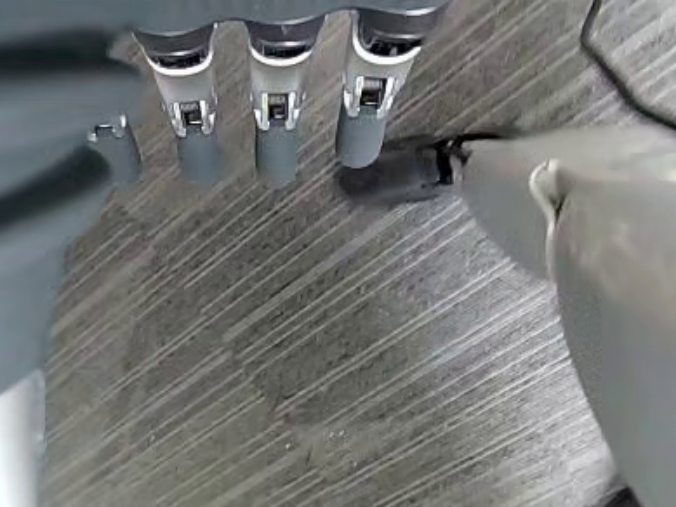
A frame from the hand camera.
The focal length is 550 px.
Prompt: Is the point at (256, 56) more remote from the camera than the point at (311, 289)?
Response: No

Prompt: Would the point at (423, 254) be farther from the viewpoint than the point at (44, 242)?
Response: Yes

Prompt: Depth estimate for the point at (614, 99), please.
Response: Roughly 0.581 meters from the viewpoint.

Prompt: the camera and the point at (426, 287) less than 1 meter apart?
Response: Yes

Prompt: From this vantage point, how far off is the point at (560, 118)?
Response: Looks like 0.587 meters.

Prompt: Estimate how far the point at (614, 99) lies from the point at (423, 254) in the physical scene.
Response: ~0.232 meters

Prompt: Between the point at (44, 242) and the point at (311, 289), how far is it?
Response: About 0.594 meters apart.

